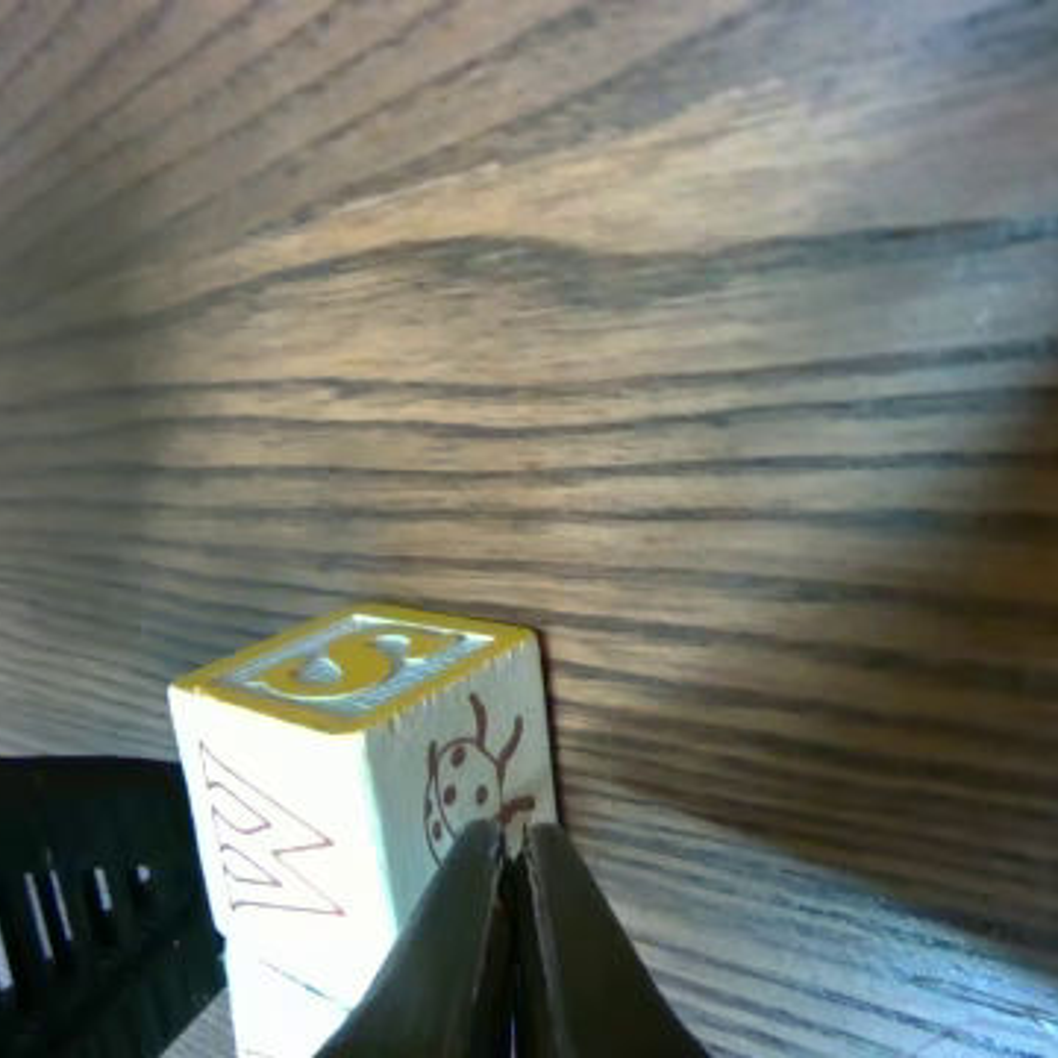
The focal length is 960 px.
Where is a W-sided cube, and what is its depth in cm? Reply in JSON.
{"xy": [362, 733], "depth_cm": 8.7}
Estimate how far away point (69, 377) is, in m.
0.15
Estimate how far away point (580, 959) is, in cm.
6.5
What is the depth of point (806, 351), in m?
0.08
